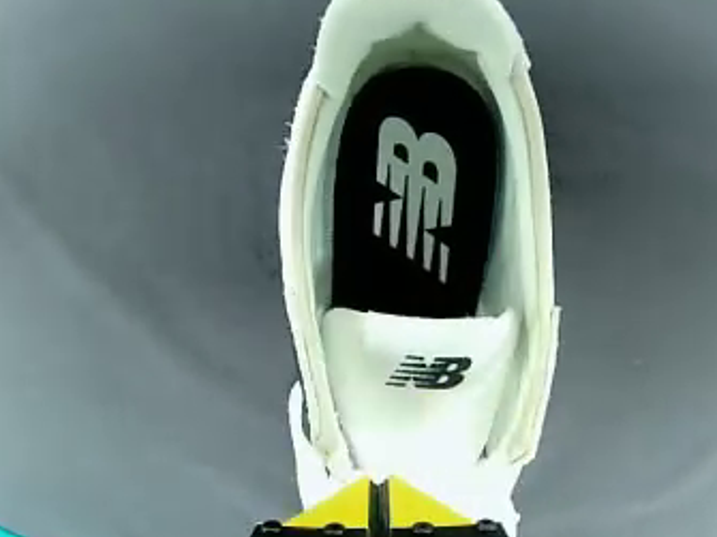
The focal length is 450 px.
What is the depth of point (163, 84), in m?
0.194
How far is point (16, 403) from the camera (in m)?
0.258
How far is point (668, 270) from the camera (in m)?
0.198
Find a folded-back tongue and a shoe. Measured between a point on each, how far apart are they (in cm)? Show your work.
Folded-back tongue: pixel (416, 381), depth: about 12.9 cm
Shoe: pixel (416, 197), depth: about 16.1 cm
Offset across the image: about 6.1 cm
Depth offset = 16.1 - 12.9 = 3.2 cm
Distance = sqrt(offset across the image^2 + depth offset^2) = sqrt(6.1^2 + 3.2^2) = 6.9 cm
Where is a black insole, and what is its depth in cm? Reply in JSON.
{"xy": [420, 133], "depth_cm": 15.3}
